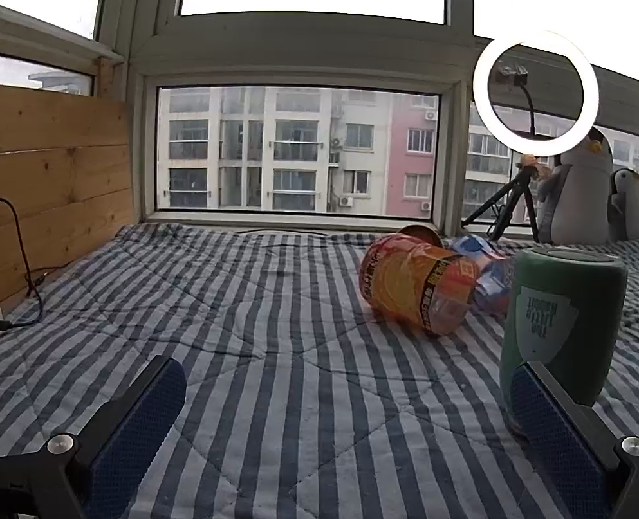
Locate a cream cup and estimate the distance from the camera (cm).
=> Cream cup not found.
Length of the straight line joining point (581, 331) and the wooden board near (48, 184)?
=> 64.8 cm.
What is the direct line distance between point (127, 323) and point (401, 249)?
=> 27.8 cm.
